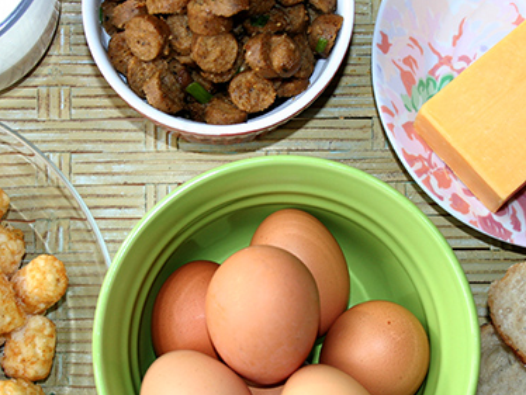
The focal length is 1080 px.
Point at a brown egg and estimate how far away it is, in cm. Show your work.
Location: (263, 312)
Edges: (259, 245), (266, 384)
Size in the image = √((266 - 259)² + (384 - 245)²) = 139 px
Physical size ≈ 5.4 cm
Distance from the camera = focal length · physical size / size in the image = 1080 · 5.4 / 139 = 42.0 cm
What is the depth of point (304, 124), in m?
0.547
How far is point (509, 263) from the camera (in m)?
0.548
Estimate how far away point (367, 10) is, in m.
0.561
